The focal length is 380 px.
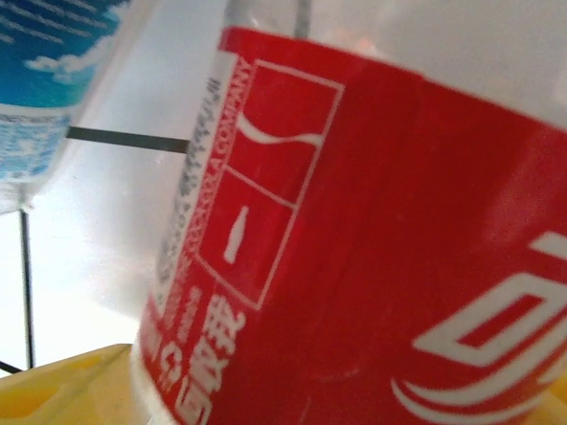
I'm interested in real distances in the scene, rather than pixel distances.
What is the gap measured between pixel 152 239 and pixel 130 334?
36mm

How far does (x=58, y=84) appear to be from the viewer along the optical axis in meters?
0.095

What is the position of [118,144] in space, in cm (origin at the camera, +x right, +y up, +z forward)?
(-5.1, 2.1, 11.7)

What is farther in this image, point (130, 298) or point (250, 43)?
point (130, 298)

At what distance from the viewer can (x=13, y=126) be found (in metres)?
0.094

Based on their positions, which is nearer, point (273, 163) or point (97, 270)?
point (273, 163)

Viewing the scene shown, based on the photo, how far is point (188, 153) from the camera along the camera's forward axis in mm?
108

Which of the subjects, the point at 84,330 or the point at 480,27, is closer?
the point at 480,27

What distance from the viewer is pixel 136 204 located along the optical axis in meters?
0.118

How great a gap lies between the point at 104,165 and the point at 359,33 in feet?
0.279

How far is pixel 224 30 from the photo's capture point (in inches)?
3.90

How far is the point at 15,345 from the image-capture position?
15.1 centimetres

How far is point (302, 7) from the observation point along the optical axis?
0.091 m

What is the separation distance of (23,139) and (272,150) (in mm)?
69

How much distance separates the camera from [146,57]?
0.357ft

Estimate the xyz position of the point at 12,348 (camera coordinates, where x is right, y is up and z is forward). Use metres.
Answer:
(-0.110, -0.056, 0.152)

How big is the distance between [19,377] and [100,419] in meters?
0.017

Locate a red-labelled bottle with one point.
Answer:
(362, 257)
